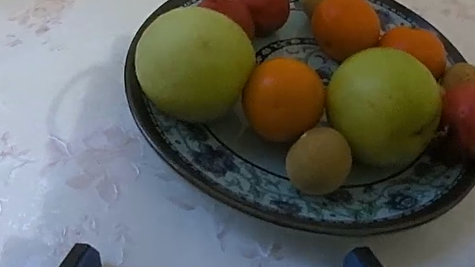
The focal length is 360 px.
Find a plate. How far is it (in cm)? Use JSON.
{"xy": [223, 158], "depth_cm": 13.8}
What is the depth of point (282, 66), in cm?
12.7
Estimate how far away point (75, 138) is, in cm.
15.3
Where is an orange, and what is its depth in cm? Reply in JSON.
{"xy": [282, 97], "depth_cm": 12.2}
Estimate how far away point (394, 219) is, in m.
0.111
